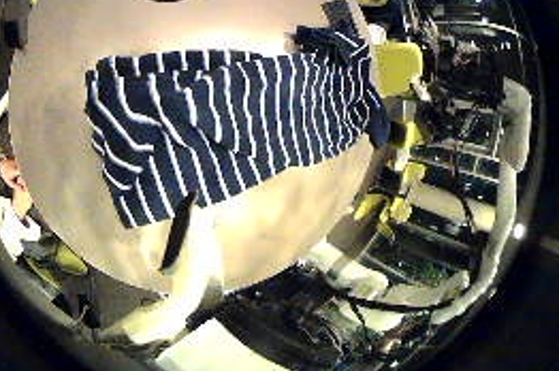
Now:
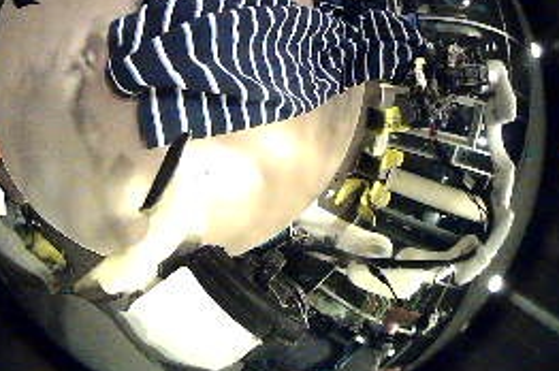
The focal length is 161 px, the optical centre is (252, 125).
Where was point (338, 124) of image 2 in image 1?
[346, 174]
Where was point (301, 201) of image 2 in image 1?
[310, 240]
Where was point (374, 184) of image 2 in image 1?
[395, 199]
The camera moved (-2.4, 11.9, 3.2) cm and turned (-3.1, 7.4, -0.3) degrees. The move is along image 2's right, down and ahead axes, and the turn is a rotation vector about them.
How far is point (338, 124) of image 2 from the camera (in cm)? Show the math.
Same point in image 1: (346, 174)
Lens distortion: too large to triangulate
Depth ≈ 41.3 cm
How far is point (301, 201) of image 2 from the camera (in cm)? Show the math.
Same point in image 1: (310, 240)
Lens distortion: too large to triangulate
Depth ≈ 37.9 cm
